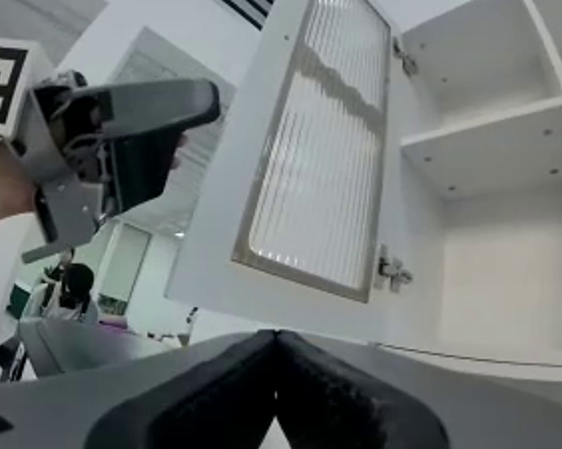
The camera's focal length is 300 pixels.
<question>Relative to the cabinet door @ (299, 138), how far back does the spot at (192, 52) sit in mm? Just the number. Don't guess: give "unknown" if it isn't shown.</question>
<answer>1040</answer>
